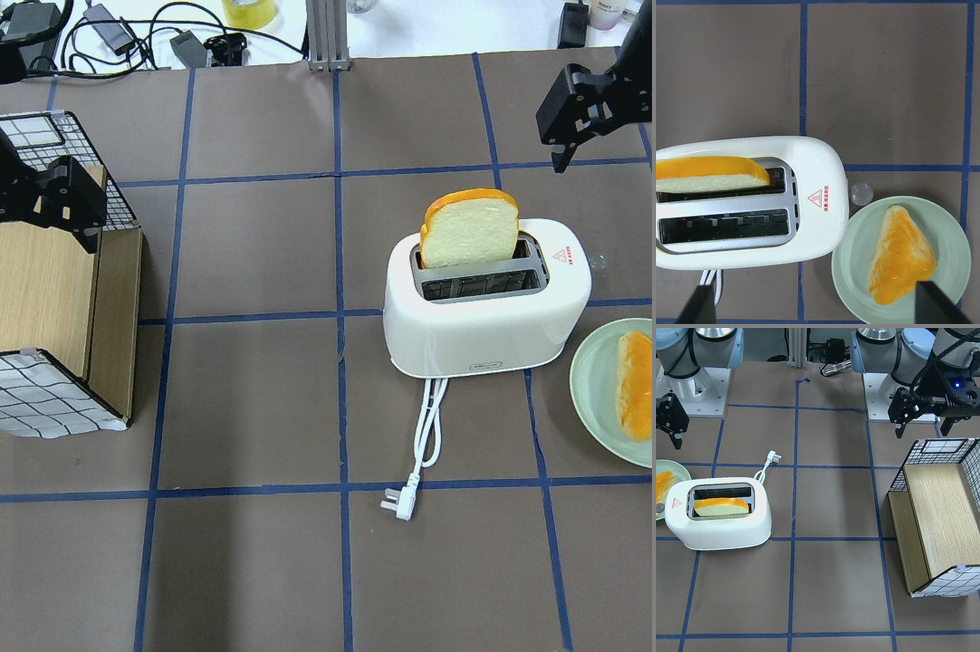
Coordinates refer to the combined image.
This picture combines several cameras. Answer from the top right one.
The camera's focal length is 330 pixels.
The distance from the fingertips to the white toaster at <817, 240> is 0.17m.
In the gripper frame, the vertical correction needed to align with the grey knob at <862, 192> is 0.02m up.
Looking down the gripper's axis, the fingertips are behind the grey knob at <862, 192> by 0.18m.
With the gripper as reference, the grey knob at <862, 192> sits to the right.
